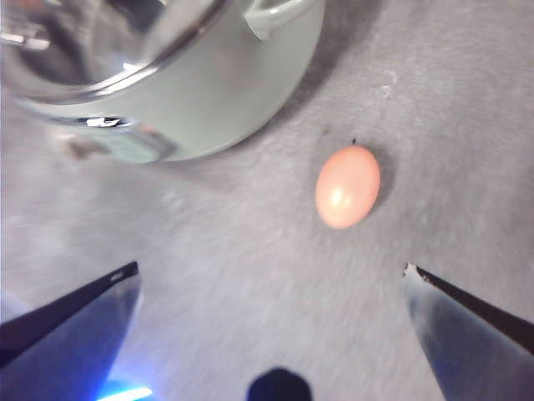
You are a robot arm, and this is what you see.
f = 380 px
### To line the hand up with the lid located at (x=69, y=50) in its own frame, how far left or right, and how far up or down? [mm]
Left 169 mm and up 74 mm

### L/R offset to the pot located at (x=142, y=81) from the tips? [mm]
Left 72 mm

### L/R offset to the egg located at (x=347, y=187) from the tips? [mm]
Right 51 mm

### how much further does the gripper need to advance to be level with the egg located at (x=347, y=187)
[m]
Around 0.129 m

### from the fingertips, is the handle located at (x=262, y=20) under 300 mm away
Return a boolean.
True

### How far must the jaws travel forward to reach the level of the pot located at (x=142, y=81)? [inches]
Around 4.0 in

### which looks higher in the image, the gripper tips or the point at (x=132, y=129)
The point at (x=132, y=129)

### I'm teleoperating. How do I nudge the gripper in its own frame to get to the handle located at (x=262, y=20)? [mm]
Left 6 mm, up 89 mm and forward 117 mm

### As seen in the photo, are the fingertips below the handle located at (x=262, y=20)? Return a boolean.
True

